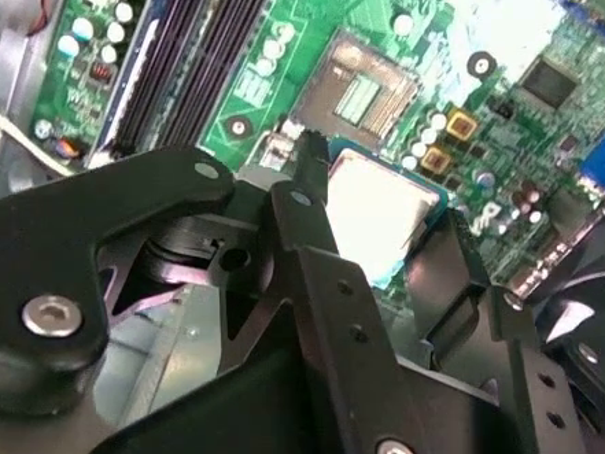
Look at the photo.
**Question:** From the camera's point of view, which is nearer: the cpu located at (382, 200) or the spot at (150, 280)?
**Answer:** spot at (150, 280)

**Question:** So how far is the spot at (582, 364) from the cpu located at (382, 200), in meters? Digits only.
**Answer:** 0.064

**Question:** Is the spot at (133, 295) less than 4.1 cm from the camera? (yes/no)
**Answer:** No.

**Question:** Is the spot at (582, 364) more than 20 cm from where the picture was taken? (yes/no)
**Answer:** No.

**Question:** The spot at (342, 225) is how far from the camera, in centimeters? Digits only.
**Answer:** 15.1

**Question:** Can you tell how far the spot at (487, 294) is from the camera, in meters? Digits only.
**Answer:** 0.119

